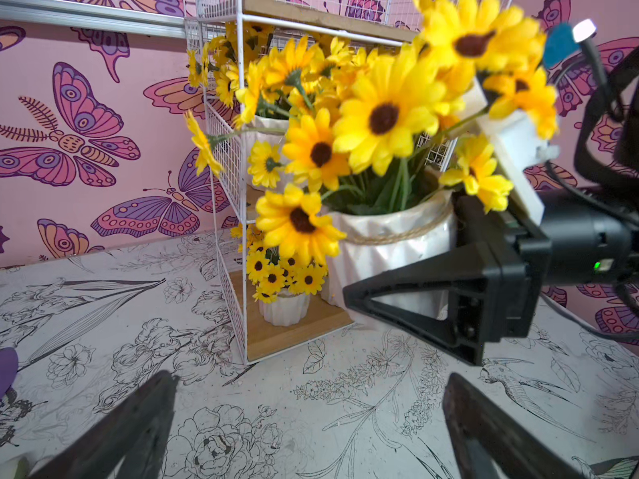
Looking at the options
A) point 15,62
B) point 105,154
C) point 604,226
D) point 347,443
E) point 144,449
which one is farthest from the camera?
point 105,154

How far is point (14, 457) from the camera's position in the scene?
294 millimetres

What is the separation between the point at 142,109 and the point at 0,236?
0.36m

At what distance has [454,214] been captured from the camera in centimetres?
15.8

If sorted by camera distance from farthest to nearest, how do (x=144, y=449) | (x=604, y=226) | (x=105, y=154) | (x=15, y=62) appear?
(x=105, y=154) > (x=15, y=62) > (x=604, y=226) > (x=144, y=449)

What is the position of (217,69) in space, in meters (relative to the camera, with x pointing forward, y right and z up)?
(0.275, -0.107, 0.167)

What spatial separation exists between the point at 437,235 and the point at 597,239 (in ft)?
0.28

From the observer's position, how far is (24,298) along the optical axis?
1.493 ft

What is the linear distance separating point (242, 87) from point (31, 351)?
489 millimetres

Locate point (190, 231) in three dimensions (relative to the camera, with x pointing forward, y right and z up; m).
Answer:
(0.689, -0.338, 0.021)

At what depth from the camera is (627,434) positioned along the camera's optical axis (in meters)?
0.41

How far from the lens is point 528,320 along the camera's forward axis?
0.15 metres

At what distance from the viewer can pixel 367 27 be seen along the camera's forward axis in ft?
0.79

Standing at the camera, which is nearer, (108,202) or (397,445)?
(397,445)

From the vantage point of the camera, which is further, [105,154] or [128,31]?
[105,154]

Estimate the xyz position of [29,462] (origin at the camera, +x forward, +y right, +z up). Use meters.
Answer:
(0.293, -0.327, -0.236)

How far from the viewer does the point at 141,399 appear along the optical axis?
0.248 feet

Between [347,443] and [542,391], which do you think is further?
[542,391]

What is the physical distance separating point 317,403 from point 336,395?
3.1 centimetres

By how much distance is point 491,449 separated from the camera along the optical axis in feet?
0.26

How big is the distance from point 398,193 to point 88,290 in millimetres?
591

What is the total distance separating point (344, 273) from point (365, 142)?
85 millimetres

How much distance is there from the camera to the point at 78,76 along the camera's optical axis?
1.471ft
